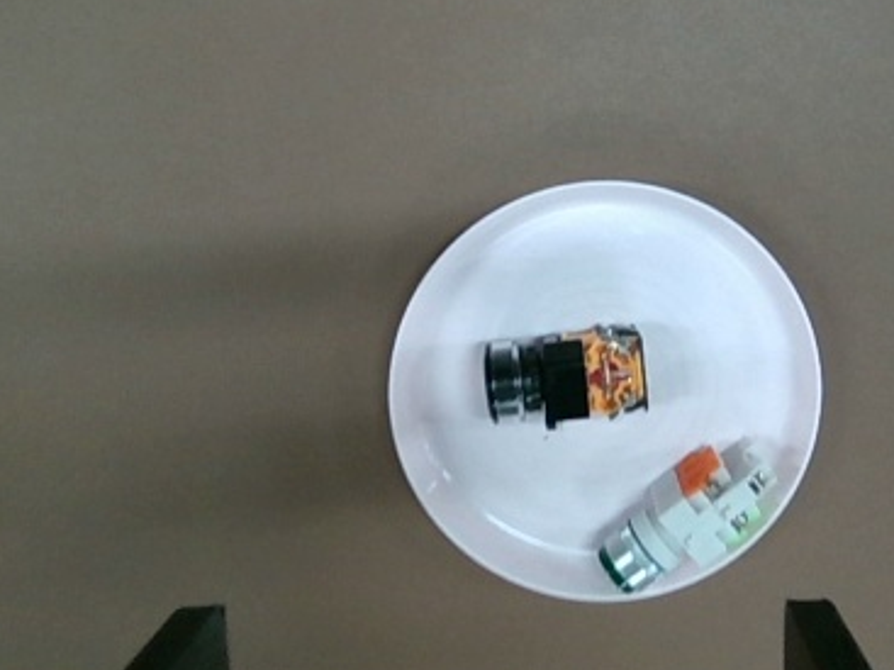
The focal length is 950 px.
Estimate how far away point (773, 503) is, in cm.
40.7
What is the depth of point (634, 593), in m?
0.411
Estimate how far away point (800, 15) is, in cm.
39.7
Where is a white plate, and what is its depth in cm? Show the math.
Pixel: (527, 498)
Endpoints: (390, 392), (822, 392)
Apparent span = 822 - 390 = 432 px
Real span ≈ 18.5 cm
Depth = focal length × real span / apparent span = 950 × 18.5 / 432 = 40.7 cm
